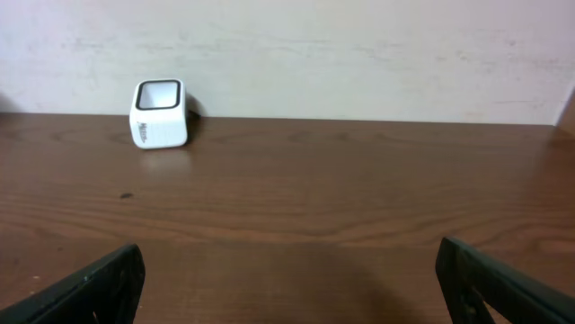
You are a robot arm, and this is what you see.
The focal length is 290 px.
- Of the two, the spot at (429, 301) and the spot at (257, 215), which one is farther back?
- the spot at (257, 215)
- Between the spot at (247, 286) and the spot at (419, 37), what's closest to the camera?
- the spot at (247, 286)
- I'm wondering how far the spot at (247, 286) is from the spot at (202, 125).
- 381 mm
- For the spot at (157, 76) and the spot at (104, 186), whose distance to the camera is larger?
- the spot at (157, 76)
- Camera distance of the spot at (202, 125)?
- 579 mm
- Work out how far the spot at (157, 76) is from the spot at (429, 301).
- 580 mm
